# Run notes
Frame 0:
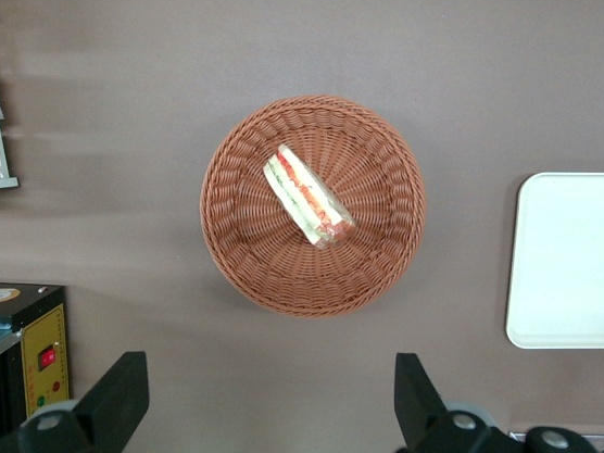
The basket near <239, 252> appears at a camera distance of 59.4 centimetres.
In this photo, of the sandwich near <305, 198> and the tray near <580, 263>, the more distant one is the tray.
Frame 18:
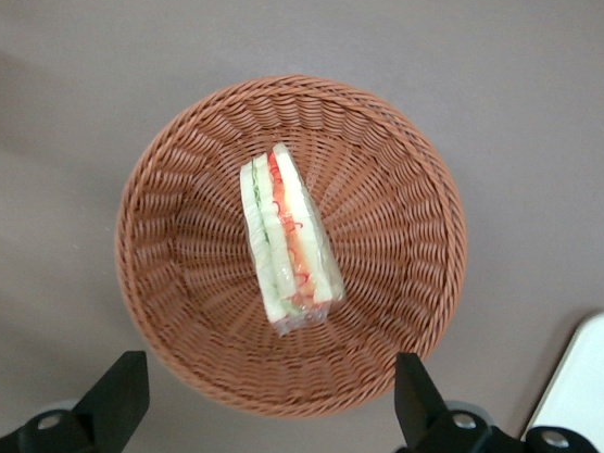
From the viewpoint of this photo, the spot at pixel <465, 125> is 38.6 centimetres away.
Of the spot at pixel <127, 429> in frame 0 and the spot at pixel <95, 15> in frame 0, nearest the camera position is the spot at pixel <127, 429> in frame 0.
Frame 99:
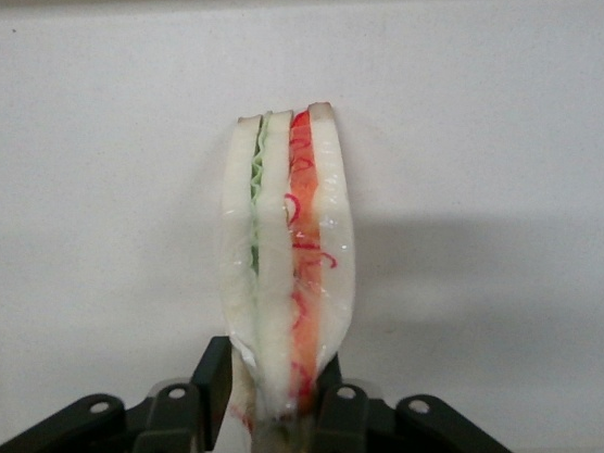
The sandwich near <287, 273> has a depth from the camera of 14.5 centimetres.
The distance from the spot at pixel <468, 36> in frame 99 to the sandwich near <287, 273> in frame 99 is 14.6 centimetres.
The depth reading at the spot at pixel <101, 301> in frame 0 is 63.6 centimetres.
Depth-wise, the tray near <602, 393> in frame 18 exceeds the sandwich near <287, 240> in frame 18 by 12.5 centimetres.
